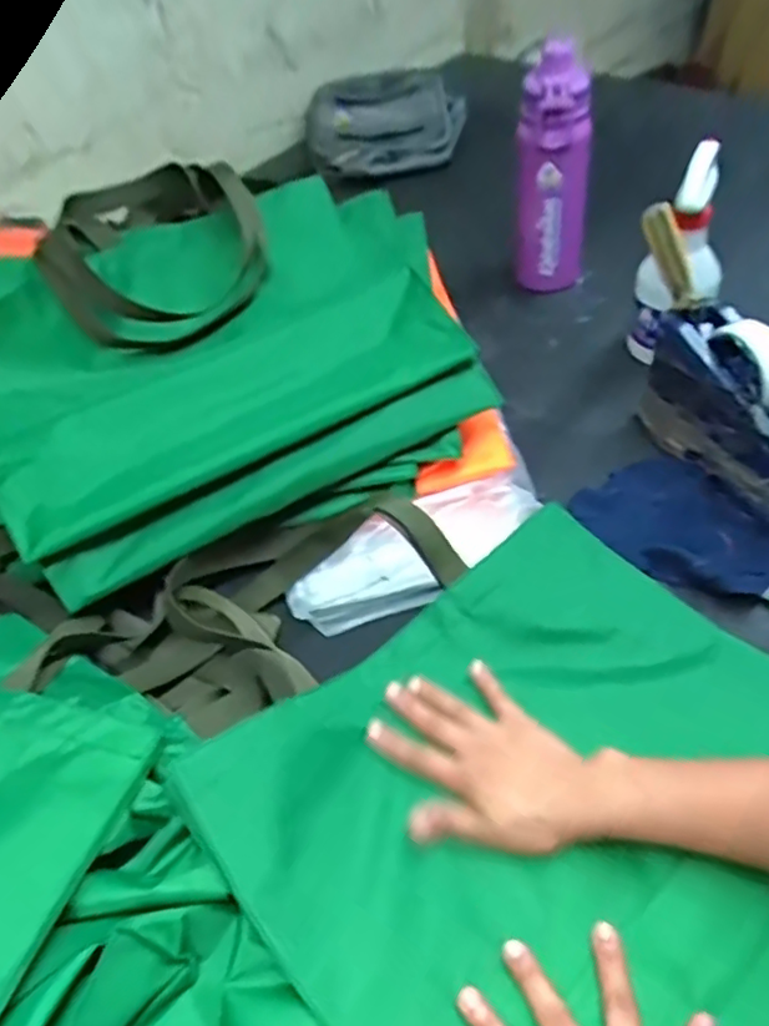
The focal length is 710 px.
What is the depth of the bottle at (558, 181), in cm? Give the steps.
Endpoints: (555, 38), (555, 292)
Real size ≈ 28.2 cm
Apparent size = 292 − 38 = 254 px
Depth = focal length × real size ÷ apparent size = 710 × 28.2 ÷ 254 = 78.8 cm
